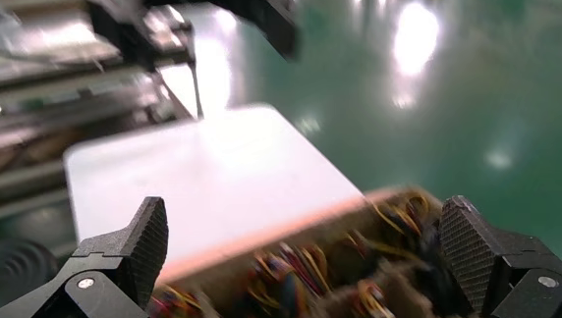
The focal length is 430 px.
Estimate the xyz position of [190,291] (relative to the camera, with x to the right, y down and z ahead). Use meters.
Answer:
(-0.088, 0.128, 0.407)

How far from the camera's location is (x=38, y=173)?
4.664 feet

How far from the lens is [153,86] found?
205.7 cm

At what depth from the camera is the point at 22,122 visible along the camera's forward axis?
1.777 metres

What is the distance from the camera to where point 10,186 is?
1.431 m

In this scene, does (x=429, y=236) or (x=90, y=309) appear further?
(x=429, y=236)

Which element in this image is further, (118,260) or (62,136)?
(62,136)

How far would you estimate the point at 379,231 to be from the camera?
1.607 ft

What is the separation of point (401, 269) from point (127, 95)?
1810mm

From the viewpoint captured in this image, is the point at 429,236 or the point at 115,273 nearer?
the point at 115,273

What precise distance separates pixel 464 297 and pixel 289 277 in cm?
17.4

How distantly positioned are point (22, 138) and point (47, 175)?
32.4 centimetres

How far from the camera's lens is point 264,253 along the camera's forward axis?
43.6 cm

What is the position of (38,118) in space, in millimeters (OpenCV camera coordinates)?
(-1032, -172, 1813)

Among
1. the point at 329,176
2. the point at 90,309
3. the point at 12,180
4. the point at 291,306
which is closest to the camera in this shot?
the point at 90,309

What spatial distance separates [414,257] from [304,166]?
580 millimetres

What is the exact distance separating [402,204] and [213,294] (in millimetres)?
239

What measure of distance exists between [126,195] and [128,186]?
0.033m

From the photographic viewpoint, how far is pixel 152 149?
107.0cm

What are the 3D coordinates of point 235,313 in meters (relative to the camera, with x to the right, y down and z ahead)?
(-0.047, 0.158, 0.428)

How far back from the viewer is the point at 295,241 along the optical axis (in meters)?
0.457

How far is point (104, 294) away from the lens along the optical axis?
9.3 cm

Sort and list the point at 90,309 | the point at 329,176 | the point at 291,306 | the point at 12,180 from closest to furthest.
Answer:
the point at 90,309, the point at 291,306, the point at 329,176, the point at 12,180
